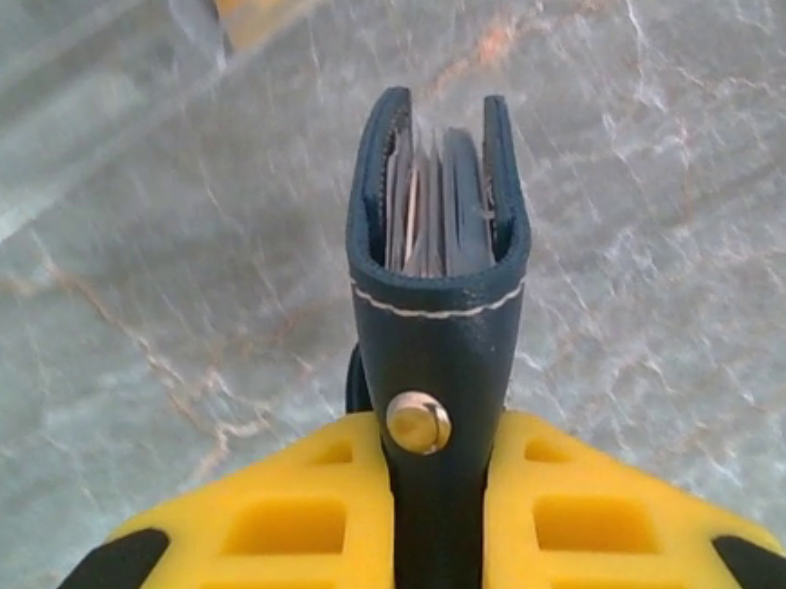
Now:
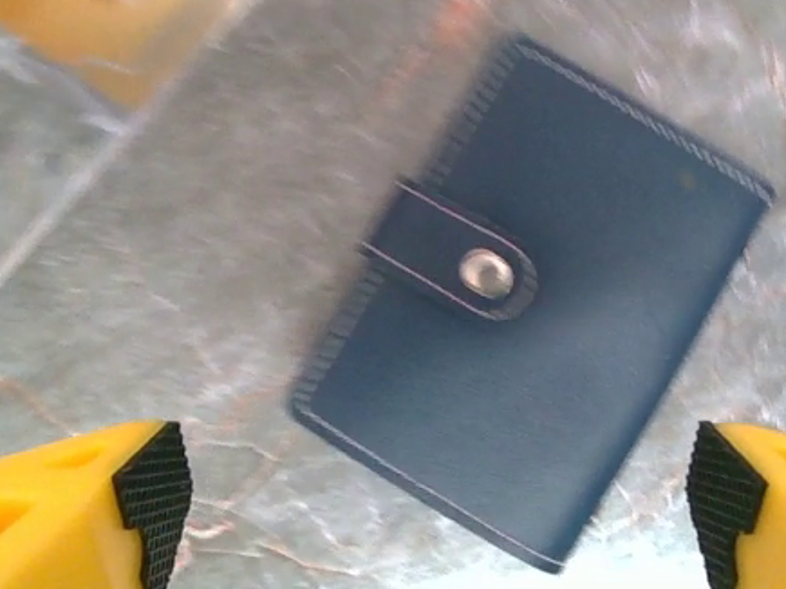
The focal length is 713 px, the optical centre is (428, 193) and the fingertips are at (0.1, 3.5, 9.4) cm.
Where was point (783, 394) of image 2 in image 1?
[662, 350]
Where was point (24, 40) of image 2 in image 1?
out of view
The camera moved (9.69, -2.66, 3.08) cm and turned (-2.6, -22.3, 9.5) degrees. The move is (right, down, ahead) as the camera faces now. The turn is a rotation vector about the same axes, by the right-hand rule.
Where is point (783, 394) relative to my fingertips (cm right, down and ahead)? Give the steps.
In image 1: (662, 350)
Lens distortion: small
Corrected for the turn = (662, 350) rotated by (2.6, 22.3, -9.5) degrees = (1060, 274)
Shift in x = 1060 - 783 = 277 px
Pixels from centre = 1060 - 428 = 632 px
Depth = (focal length * move right - pixels from centre * move ahead) / shift = (713 * 9.69 - 632 * 3.08) / 277 = (6908.97 - 1946.56) / 277 = 4962.41 / 277 = 17.9 cm
Right of the camera = (x - centre x) * depth / focal length = (783 - 428) * 17.9 / 713 = 8.9 cm
Down from the camera = (y - centre y) * depth / focal length = (394 - 193) * 17.9 / 713 = 5.0 cm
Offset = (right, down, depth) - fingertips = (8.9, 5.0, 17.9) - (0.1, 3.5, 9.4) = (8.8, 1.5, 8.5) cm
Between the fingers? no
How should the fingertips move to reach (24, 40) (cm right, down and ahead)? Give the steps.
In image 1: out of view, so can't triangulate
Estimated depth: about 15.8 cm
Right of the camera = (x - centre x) * depth / focal length = (24 - 428) * 15.8 / 713 = -9.0 cm
Down from the camera = (y - centre y) * depth / focal length = (40 - 193) * 15.8 / 713 = -3.4 cm
Offset = (right, down, depth) - fingertips = (-9.0, -3.4, 15.8) - (0.1, 3.5, 9.4) = (-9.1, -6.9, 6.4) cm
Between the fingers? no
